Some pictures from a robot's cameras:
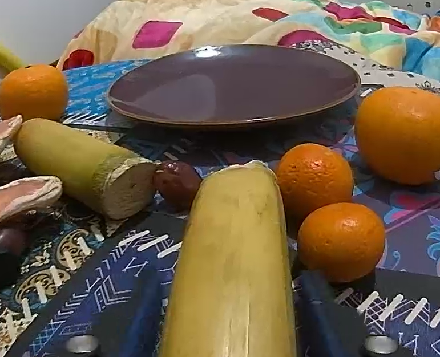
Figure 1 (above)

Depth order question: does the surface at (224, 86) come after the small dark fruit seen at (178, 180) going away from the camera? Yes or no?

yes

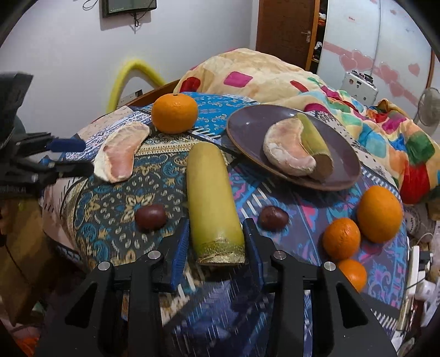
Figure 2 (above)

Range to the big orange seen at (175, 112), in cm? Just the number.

20

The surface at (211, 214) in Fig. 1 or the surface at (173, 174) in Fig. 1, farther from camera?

surface at (173, 174) in Fig. 1

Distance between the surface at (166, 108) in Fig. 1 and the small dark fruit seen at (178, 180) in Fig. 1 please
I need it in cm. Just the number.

10

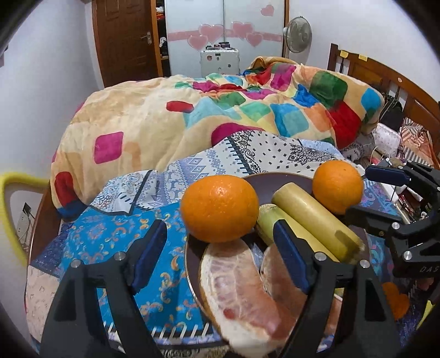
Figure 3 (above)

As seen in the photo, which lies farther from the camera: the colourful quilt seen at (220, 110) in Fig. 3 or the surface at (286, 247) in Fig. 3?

colourful quilt seen at (220, 110) in Fig. 3

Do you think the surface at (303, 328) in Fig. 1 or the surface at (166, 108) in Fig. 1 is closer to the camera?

surface at (303, 328) in Fig. 1

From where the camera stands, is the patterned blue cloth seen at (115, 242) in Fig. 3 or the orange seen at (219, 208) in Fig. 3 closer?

orange

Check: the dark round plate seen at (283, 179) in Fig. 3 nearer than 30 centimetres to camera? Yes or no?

yes

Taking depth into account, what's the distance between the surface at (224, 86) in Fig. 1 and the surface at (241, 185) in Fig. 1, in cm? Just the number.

17

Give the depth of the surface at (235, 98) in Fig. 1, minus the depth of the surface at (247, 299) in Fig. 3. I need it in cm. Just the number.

16

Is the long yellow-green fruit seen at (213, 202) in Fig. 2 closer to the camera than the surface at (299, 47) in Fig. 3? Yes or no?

yes

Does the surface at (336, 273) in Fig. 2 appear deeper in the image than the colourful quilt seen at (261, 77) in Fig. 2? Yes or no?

no

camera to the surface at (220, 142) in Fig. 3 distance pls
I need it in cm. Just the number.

33

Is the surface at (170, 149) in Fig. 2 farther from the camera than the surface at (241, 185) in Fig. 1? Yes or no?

yes

